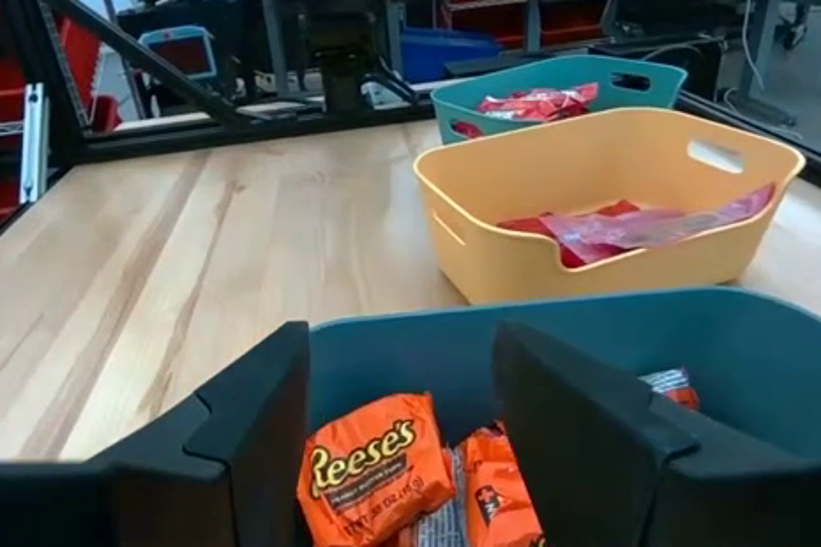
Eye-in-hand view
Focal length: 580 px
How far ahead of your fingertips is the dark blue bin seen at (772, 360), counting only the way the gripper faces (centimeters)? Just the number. 9.0
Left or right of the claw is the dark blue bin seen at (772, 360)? right
